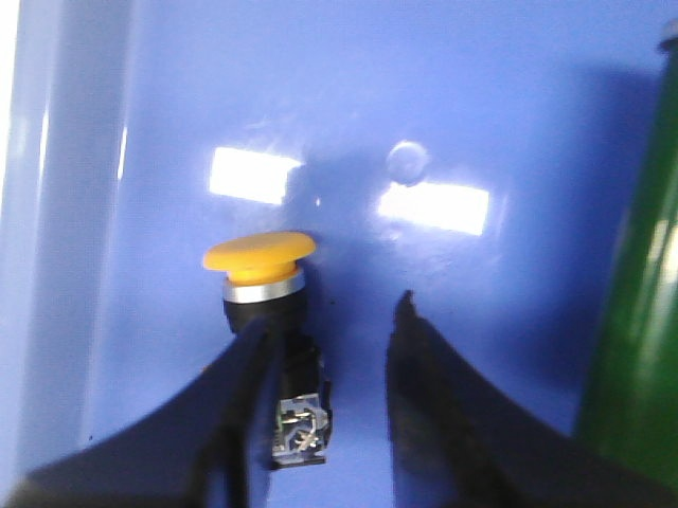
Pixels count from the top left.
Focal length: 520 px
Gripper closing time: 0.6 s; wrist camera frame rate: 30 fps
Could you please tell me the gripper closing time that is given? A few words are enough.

0.6 s

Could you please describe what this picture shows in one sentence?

Two dark gripper fingers reach over a shiny blue surface toward a small black object with an orange-yellow top and a silver band, with a green object along the right edge.

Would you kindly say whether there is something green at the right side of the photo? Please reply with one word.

Yes

What distance is the point located at column 260, row 251 from the camera at? A rough figure will do.

0.13 m

depth of the green strip located at column 635, row 349
A rough figure will do.

0.13 m

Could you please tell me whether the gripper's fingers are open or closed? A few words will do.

Open, with a gap between

